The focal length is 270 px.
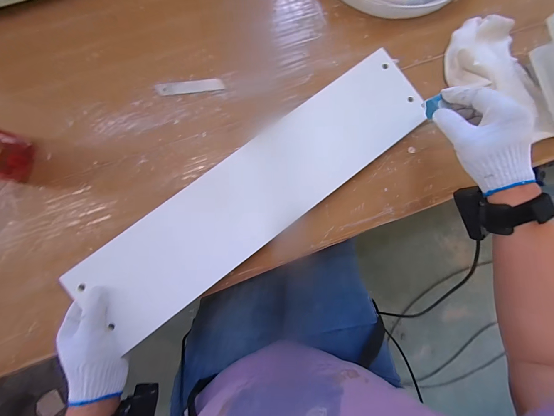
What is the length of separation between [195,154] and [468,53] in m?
0.437

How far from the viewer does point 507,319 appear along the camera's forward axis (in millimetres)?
327

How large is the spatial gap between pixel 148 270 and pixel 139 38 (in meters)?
0.348

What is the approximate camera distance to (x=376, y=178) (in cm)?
41.3

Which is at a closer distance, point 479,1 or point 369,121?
point 369,121

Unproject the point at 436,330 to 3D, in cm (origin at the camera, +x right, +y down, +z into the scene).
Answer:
(77.5, 59.4, 129.7)

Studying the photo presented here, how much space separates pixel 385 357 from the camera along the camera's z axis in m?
0.469

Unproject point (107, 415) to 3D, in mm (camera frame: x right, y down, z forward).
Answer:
(-204, 249, 321)

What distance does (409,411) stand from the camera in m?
0.235

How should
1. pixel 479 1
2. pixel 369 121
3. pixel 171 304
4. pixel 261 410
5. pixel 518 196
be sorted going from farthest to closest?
pixel 479 1
pixel 369 121
pixel 171 304
pixel 518 196
pixel 261 410

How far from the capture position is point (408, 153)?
1.382 ft

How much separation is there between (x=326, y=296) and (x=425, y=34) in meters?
0.462

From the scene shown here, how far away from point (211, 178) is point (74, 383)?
291mm

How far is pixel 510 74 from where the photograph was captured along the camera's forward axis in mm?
413

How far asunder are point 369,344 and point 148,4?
25.29 inches

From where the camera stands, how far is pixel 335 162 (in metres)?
0.389

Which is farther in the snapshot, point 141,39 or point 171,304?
point 141,39

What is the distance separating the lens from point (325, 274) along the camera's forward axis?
1.548ft

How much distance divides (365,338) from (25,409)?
103.0 centimetres

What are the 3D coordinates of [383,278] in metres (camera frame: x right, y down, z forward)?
(0.478, 0.314, 1.197)

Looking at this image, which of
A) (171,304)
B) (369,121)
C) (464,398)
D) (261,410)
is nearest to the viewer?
(261,410)

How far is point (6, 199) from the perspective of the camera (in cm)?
37.4

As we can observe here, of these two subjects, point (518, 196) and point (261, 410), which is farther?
point (518, 196)
